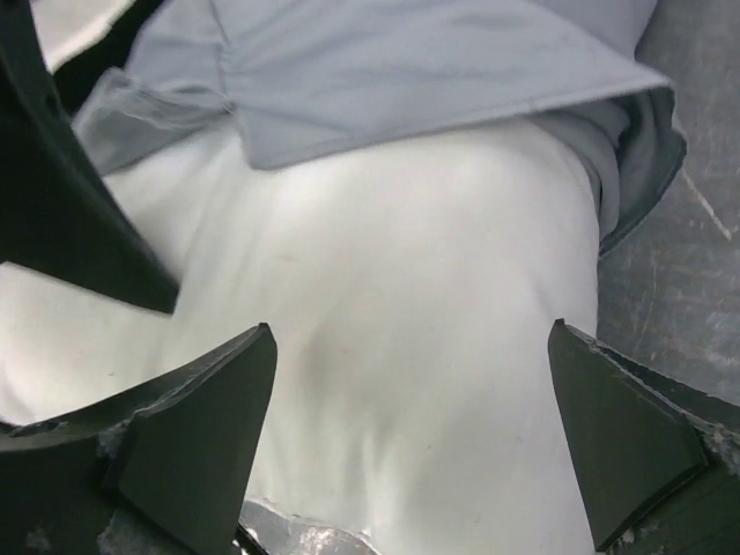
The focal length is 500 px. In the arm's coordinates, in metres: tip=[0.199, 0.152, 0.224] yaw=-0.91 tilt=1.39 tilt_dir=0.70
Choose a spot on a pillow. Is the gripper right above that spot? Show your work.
Pillow: at (391, 335)
Going straight down, the gripper lands at: (436, 375)
Error right in the picture ≈ -0.016 m
Error up in the picture ≈ 0.016 m
Picture right, in the arm's axes = (cos(yaw), sin(yaw)) = (cos(-0.91), sin(-0.91)) = (0.614, -0.790)
Picture up, in the arm's axes = (-sin(yaw), cos(yaw)) = (0.790, 0.614)
Move = error right × picture right + error up × picture up = -0.016 × (0.614, -0.790) + 0.016 × (0.790, 0.614) = (0.003, 0.022) m
Goal = tip + move = (0.199, 0.152) + (0.003, 0.022) = (0.202, 0.174) m
Length of the move = √(0.003² + 0.022²) = 0.022 m
Lined up (within 0.02 m)? 0.022 ≥ 0.02, so no
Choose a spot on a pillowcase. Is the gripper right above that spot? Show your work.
Pillowcase: at (426, 69)
Going straight down, the gripper lands at: (436, 375)
Error right in the picture ≈ 0.003 m
Error up in the picture ≈ 0.132 m
Picture right, in the arm's axes = (cos(yaw), sin(yaw)) = (cos(-0.91), sin(-0.91)) = (0.614, -0.790)
Picture up, in the arm's axes = (-sin(yaw), cos(yaw)) = (0.790, 0.614)
Move = error right × picture right + error up × picture up = 0.003 × (0.614, -0.790) + 0.132 × (0.790, 0.614) = (0.106, 0.079) m
Goal = tip + move = (0.199, 0.152) + (0.106, 0.079) = (0.305, 0.231) m
Length of the move = √(0.106² + 0.079²) = 0.132 m
Lined up (within 0.02 m)? 0.132 ≥ 0.02, so no
